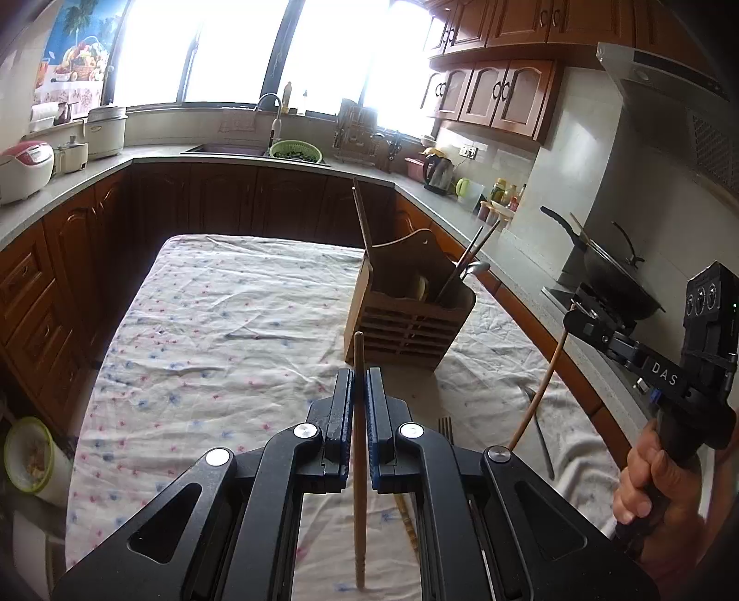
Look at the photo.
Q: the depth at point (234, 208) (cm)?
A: 132.0 cm
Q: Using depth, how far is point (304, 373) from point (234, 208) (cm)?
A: 125.8 cm
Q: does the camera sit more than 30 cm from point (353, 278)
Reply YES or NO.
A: YES
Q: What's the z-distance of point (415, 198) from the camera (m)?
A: 1.244 m
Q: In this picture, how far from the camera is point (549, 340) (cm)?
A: 57.0 cm
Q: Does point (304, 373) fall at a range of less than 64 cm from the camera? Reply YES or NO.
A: YES
